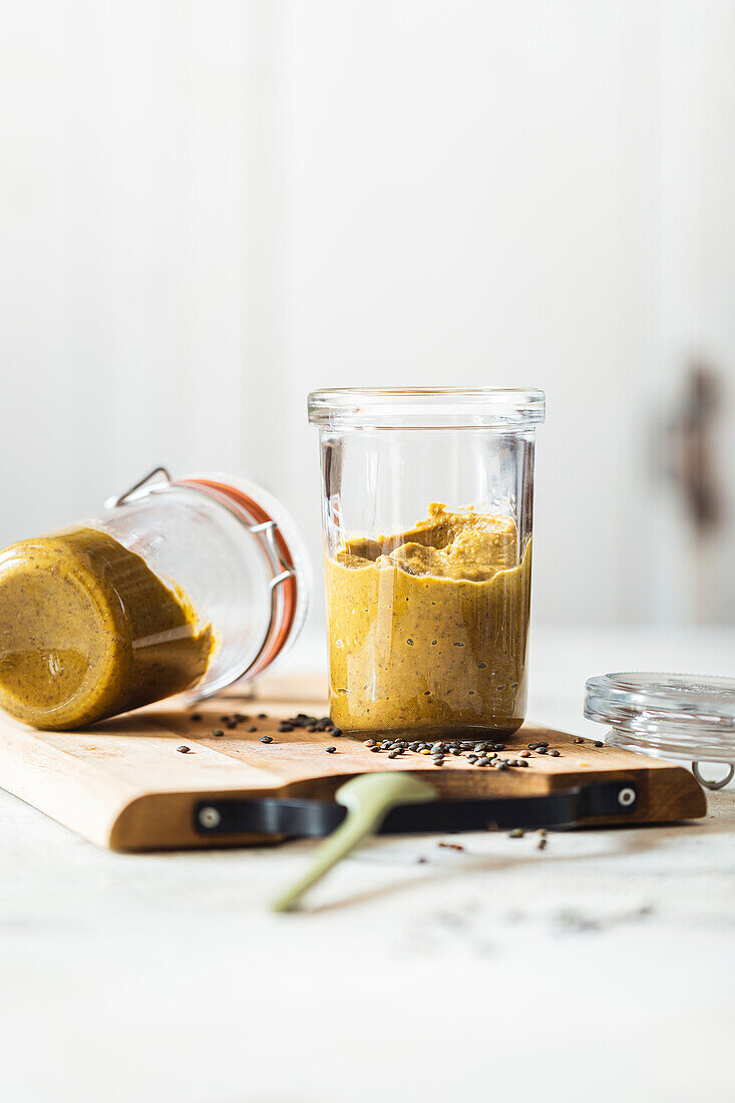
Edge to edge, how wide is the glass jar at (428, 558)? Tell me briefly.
Somewhere near 0.086 m.
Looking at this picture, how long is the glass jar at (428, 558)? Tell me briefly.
Maybe 0.147 m.
